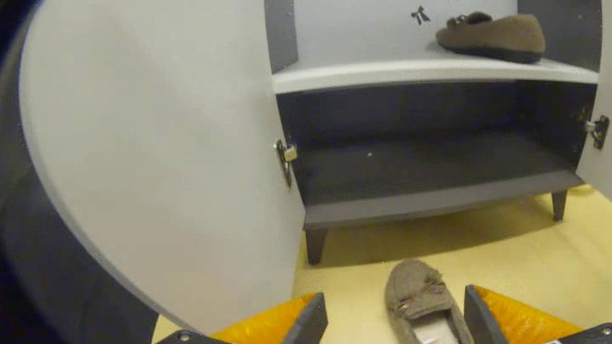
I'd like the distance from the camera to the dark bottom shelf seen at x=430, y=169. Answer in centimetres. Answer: Roughly 41.7 cm.
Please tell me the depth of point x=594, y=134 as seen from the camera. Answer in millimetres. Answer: It's 233 mm away.
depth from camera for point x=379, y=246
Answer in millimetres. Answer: It's roughly 447 mm from the lens.
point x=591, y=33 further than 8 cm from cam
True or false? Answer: True.
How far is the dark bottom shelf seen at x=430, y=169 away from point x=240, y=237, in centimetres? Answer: Looks like 34.2 cm.
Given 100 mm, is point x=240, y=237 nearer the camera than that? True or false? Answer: False.
